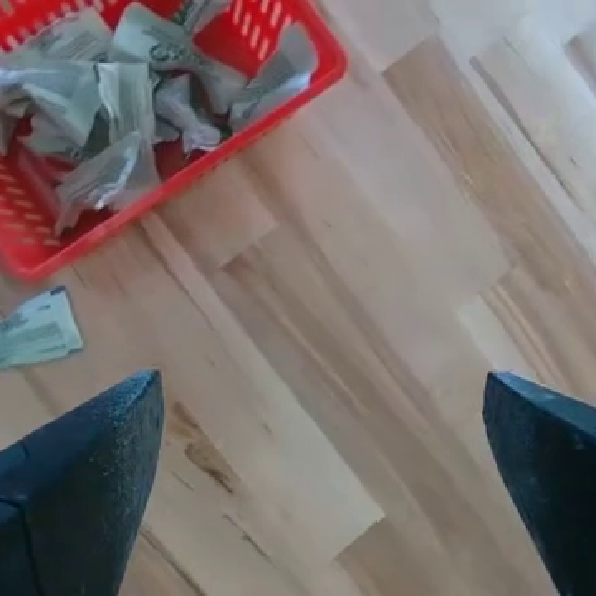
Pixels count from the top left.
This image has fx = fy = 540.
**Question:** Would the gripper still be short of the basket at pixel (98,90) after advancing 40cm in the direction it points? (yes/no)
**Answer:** No

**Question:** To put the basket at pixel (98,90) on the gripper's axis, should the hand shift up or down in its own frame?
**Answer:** Up

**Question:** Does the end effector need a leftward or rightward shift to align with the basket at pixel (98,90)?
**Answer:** Left

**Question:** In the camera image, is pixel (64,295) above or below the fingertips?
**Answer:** Above

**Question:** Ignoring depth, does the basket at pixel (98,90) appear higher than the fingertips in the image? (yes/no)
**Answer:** Yes

